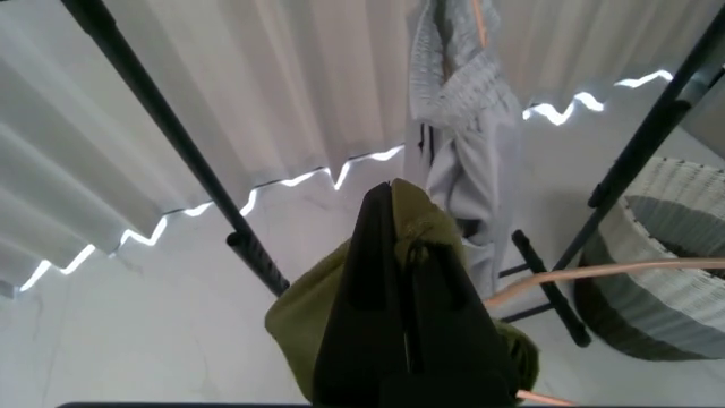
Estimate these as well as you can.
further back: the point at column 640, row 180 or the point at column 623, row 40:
point at column 623, row 40
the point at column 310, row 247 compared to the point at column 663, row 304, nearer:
point at column 663, row 304
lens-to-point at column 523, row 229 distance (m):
1.32
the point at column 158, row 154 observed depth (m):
1.29
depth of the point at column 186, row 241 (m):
1.48
